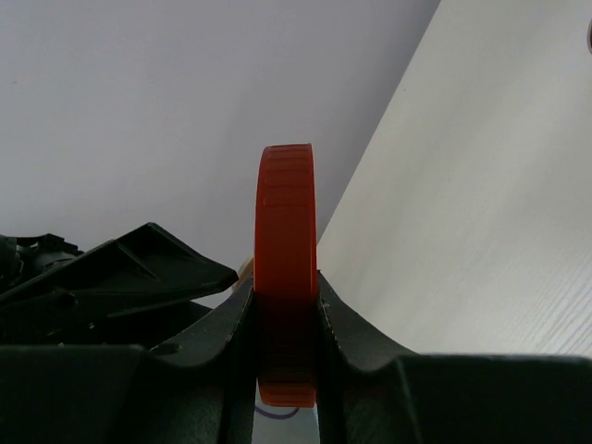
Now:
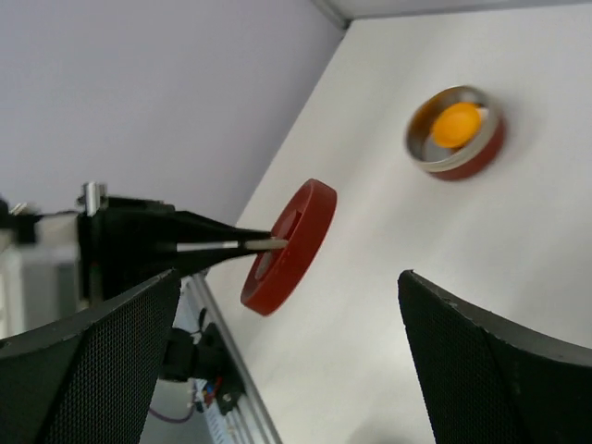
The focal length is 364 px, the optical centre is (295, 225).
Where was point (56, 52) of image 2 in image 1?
[150, 25]
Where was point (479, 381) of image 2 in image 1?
on the gripper
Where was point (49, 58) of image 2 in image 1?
[144, 33]
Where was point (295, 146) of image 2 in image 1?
[412, 95]
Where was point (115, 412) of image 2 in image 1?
on the gripper
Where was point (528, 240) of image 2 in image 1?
out of view
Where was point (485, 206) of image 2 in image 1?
out of view
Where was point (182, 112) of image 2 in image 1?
[279, 73]
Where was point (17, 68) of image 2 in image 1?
[117, 49]
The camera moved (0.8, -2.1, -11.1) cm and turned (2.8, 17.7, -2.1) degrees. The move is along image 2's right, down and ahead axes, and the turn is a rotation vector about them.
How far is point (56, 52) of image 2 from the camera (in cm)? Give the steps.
In image 1: (150, 25)
Lens distortion: small
Without the rotation = (150, 25) rotated by (-2.8, -17.7, 2.1) degrees = (12, 4)
Parallax in y = 4 − 52 = -48 px
Pixels from centre = 4 − 225 = -221 px
Depth = (focal length × move down − pixels from centre × move ahead) / parallax = (364 × (-2.1) − (-221) × (-11.1)) / (-48) = (-764.4 − 2453.1) / (-48) = -3217.5 / (-48) = 67.0 cm
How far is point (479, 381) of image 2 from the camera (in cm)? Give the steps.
In image 1: it moves with the camera, so can't triangulate
Estimated depth ≈ 8.4 cm
